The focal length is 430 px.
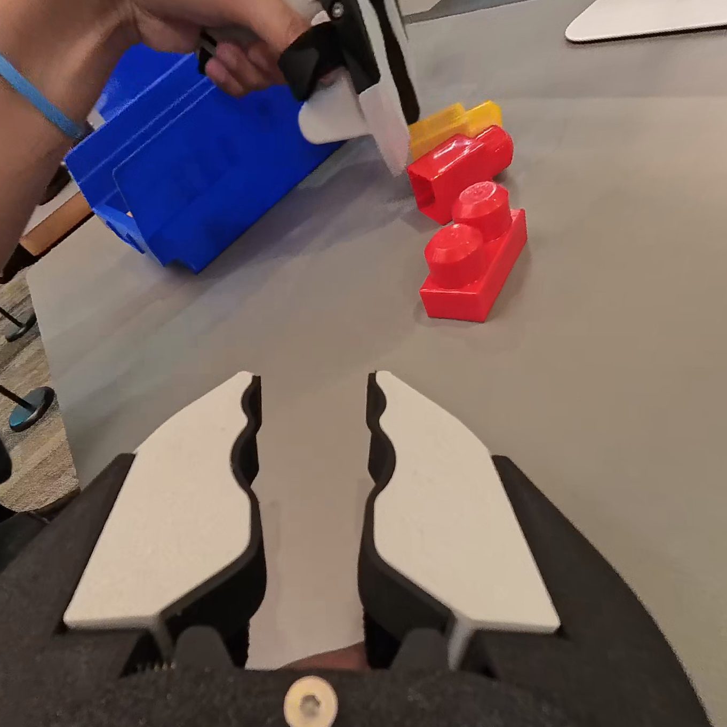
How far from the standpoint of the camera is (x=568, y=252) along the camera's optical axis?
23.8 centimetres

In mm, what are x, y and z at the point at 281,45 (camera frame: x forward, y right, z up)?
(257, -49, 175)

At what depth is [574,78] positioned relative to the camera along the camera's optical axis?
347 millimetres

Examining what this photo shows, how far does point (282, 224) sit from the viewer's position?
0.39m

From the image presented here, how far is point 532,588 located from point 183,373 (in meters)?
0.28

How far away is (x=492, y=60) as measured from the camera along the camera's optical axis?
1.389 feet

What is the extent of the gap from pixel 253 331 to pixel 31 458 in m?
1.91

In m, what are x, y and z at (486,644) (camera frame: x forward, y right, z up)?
(0.058, 0.017, -0.039)

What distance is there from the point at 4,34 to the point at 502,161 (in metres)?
0.28

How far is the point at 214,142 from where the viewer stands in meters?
0.35

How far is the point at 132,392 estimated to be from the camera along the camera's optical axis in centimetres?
30.4

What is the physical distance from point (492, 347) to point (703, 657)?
0.13 meters

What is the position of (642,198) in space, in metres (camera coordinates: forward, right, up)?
(0.245, 0.137, 0.080)

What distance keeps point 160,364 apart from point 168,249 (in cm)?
10.6

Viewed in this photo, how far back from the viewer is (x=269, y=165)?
1.288ft

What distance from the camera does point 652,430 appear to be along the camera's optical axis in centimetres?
16.6

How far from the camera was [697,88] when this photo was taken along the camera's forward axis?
0.29m

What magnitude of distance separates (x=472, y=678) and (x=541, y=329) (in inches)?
7.22
